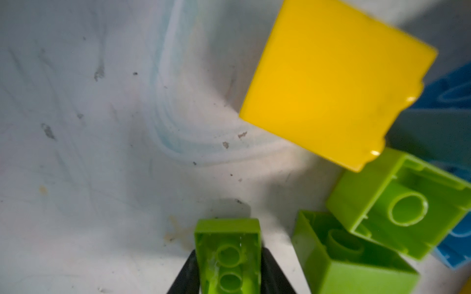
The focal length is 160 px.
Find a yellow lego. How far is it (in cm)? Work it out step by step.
Location: (360, 90)
Edges: (265, 47), (399, 111)
Apparent span = sqrt((399 - 265)^2 + (111 - 47)^2) = 148 px
Real span ≈ 4.3 cm
Depth = focal length * real span / apparent span = 160 * 4.3 / 148 = 4.6 cm
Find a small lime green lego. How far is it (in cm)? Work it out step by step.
Location: (228, 239)
Edges: (196, 256), (260, 256)
Apparent span = 260 - 196 = 64 px
Real span ≈ 3.1 cm
Depth = focal length * real span / apparent span = 160 * 3.1 / 64 = 7.8 cm
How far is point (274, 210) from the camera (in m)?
0.088
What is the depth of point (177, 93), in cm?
7.4
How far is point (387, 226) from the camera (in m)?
0.066
